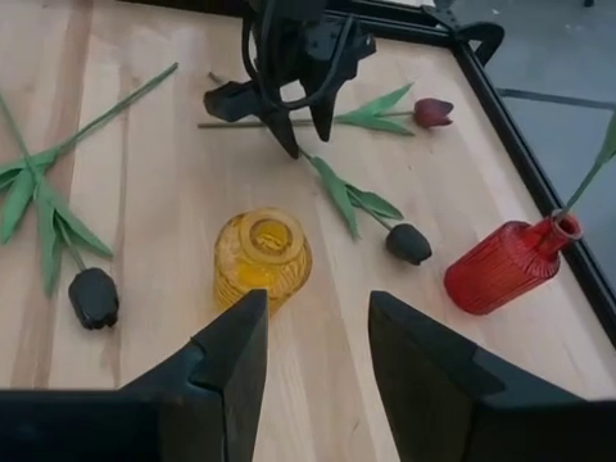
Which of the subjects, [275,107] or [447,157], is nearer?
[275,107]

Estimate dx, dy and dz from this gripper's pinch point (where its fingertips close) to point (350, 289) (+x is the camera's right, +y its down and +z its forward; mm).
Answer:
(36, 36, 287)

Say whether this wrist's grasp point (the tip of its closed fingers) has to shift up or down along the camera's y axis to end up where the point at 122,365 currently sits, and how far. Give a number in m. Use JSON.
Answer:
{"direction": "down", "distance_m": 0.081}

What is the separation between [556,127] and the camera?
7.647 feet

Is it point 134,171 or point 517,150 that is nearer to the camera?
point 134,171

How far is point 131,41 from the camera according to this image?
1.589 feet

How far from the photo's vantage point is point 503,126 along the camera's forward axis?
0.597 meters

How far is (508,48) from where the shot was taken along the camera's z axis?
2672 mm

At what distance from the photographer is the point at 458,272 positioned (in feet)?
1.374

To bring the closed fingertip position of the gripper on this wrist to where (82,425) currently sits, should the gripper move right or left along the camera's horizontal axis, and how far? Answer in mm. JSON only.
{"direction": "left", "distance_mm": 23}

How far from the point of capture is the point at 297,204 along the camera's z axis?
1.409 ft

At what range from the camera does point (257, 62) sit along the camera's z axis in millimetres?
365

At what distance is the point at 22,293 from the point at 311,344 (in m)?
0.233

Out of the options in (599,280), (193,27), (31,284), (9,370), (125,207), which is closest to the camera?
(9,370)

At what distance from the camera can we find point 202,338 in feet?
0.243

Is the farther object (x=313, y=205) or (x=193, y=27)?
(x=193, y=27)

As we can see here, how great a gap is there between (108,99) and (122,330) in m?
0.254

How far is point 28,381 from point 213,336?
0.283 m

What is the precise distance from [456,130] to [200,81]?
343mm

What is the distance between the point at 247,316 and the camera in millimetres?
84

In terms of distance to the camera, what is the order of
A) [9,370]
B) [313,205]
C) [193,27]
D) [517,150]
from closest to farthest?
1. [9,370]
2. [313,205]
3. [193,27]
4. [517,150]

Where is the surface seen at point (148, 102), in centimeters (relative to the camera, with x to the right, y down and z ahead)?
(-17.5, -14.1, 44.2)

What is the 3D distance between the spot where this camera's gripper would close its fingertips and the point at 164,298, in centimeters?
26.0

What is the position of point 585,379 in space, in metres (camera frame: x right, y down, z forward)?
(0.273, 0.146, 0.422)

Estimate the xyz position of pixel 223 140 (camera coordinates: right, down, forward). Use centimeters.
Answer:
(-9.1, -9.8, 44.5)

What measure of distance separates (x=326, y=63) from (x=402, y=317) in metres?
0.303

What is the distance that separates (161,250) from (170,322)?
66 millimetres
